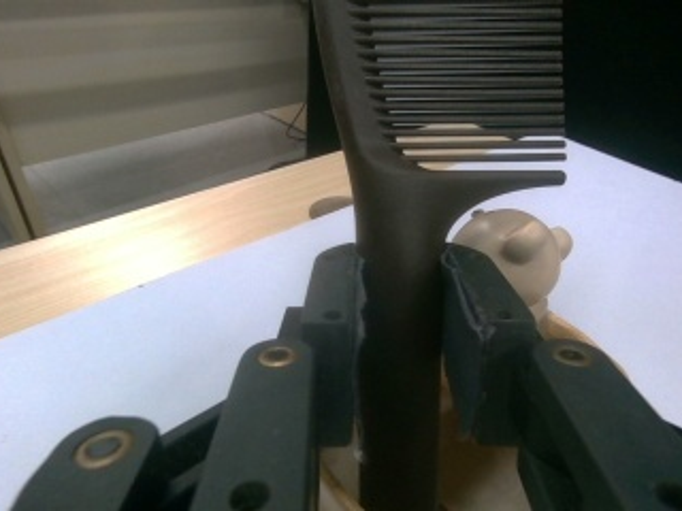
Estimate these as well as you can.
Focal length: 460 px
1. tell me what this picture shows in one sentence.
a robot gripper holds a dark comb upright over a table with a white surface, with a small beige figure with a round head behind it.
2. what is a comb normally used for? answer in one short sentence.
a comb is used to untangle and style hair.
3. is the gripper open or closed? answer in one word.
closed
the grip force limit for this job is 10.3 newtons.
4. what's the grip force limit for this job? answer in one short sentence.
the grip force limit is 10.3 newtons.
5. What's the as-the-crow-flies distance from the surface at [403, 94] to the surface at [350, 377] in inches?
2.2
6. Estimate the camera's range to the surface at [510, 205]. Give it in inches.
12.8
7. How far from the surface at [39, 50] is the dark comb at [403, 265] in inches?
50.5
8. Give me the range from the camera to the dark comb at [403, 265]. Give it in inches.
3.6
